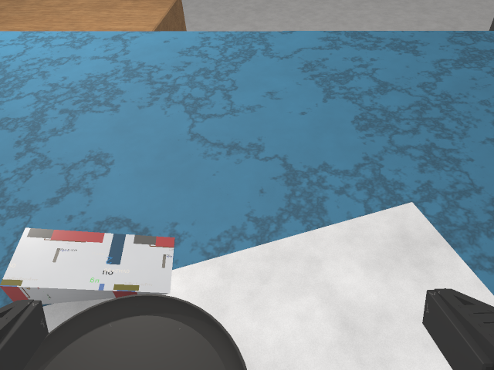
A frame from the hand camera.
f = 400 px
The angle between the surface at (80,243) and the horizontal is 14 deg.
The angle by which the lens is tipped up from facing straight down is 47 deg.
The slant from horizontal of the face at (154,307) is 28 deg.
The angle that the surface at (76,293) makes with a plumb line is 1 deg.
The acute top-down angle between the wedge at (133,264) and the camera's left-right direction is 4 deg.
